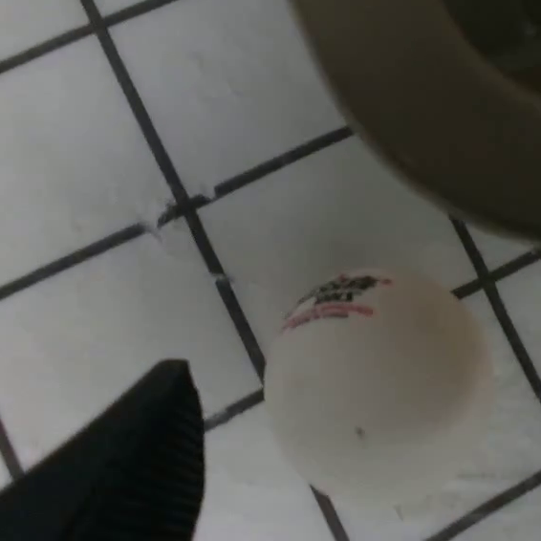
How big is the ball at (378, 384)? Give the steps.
True size: about 3.8 cm
Endpoints: (368, 503), (389, 271)
Apparent size = sqrt((389 - 368)^2 + (503 - 271)^2) = 233 px
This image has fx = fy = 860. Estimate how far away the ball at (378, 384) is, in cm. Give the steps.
Depth = focal length * true size / apparent size = 860 * 3.8 / 233 = 14.0 cm
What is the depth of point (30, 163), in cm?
16.8
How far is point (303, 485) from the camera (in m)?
0.17
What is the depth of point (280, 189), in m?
0.17
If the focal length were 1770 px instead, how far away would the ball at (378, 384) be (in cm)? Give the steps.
Depth = focal length * true size / apparent size = 1770 * 3.8 / 233 = 28.9 cm
